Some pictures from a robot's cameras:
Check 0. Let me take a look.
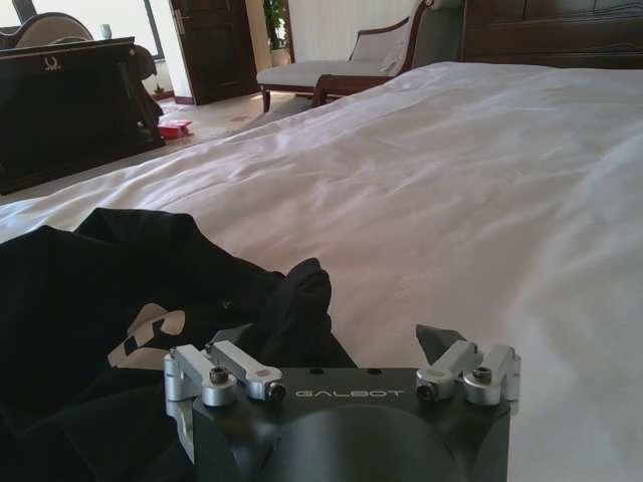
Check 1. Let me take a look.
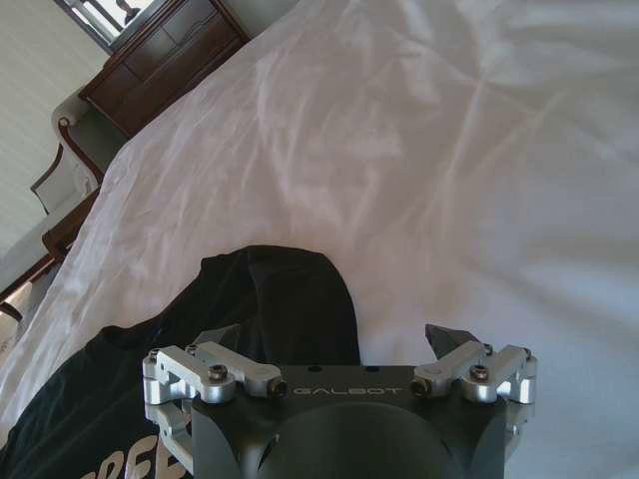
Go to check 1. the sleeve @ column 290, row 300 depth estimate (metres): 0.323
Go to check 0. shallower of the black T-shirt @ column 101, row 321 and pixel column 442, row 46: black T-shirt @ column 101, row 321
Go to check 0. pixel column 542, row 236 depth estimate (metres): 0.366
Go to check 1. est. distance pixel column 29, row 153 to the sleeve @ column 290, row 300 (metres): 3.804
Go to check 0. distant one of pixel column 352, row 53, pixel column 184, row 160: pixel column 352, row 53
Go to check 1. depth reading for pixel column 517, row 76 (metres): 0.329
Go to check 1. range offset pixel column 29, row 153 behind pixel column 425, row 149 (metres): 2.854
